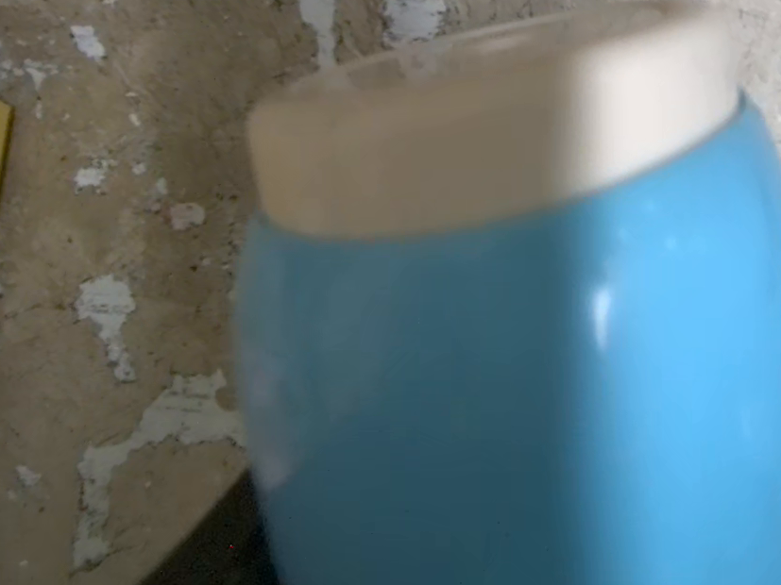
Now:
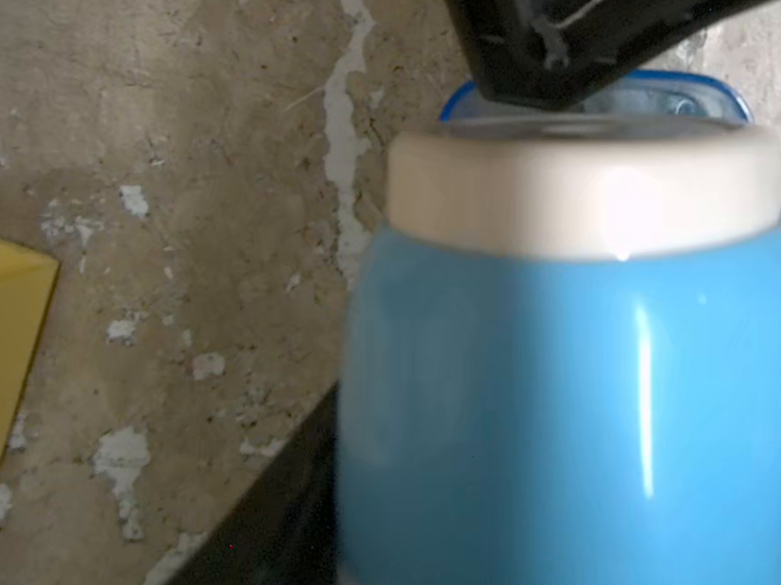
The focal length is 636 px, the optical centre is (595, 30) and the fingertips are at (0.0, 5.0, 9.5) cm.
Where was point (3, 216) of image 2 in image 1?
out of view
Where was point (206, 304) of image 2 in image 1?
[179, 152]
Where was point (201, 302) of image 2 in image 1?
[173, 150]
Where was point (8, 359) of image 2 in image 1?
out of view
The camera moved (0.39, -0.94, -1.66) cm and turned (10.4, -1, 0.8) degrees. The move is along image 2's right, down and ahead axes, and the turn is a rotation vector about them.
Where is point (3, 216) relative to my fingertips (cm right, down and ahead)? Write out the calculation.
Match in image 1: out of view, so can't triangulate
Depth by eye ≈ 15.1 cm
Right of the camera ≈ -14.1 cm
Down from the camera ≈ 4.2 cm
From the fingertips = (right, down, depth) − fingertips = (-14.1, 4.2, 15.1) − (0.0, 5.0, 9.5) = (-14.1, -0.8, 5.6) cm
Would the fingertips close on that exact spot? no
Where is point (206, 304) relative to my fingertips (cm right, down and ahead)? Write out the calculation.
Match in image 1: (179, 152)
Lens distortion: small
Without the rotation = (179, 152) rotated by (-10.4, 1, -0.8) degrees = (175, 281)
Shift in x = 175 − 206 = -31 px
Pixels from centre = 175 − 595 = -420 px
Depth = (focal length × move right − pixels from centre × move ahead) ÷ shift = (636 × 0.39 − (-420) × (-1.66)) ÷ (-31) = (248.04 − 697.2) ÷ (-31) = -449.16 ÷ (-31) = 14.5 cm
Right of the camera ≈ -8.9 cm
Down from the camera ≈ 5.9 cm
From the fingertips = (right, down, depth) − fingertips = (-8.9, 5.9, 14.5) − (0.0, 5.0, 9.5) = (-8.9, 0.9, 5.0) cm
Would the fingertips close on that exact spot? no
